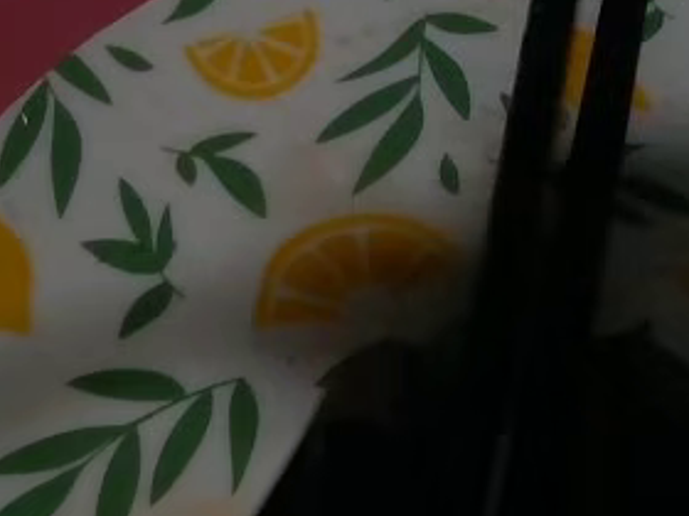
does the spot at pixel (x=404, y=82) sit closer to the lens than the spot at pixel (x=205, y=396) does
True or false? False
Is the spot at pixel (x=650, y=399) at a shallower depth than the spot at pixel (x=163, y=205)? True or false? True
What is the depth value of the spot at pixel (x=348, y=301)? Approximately 12.1 centimeters
How much distance separates the camera from the spot at pixel (x=35, y=195)? Approximately 12.1 centimeters
